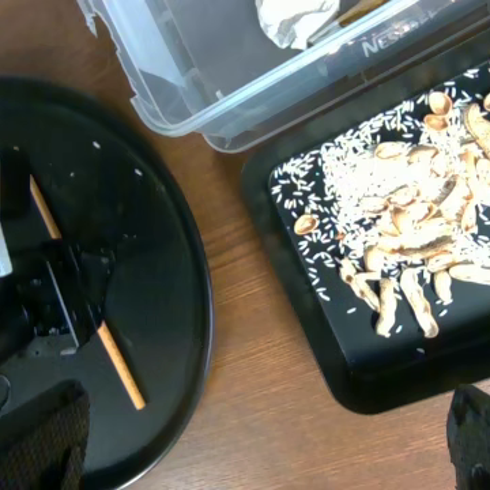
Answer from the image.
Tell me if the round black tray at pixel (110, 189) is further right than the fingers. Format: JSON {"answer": false}
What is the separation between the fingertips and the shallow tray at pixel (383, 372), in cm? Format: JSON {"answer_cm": 24.2}
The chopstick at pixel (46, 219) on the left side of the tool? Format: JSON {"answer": true}
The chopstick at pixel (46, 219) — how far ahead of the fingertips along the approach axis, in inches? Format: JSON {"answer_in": 10.7}
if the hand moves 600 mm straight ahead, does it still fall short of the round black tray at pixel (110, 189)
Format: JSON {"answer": false}
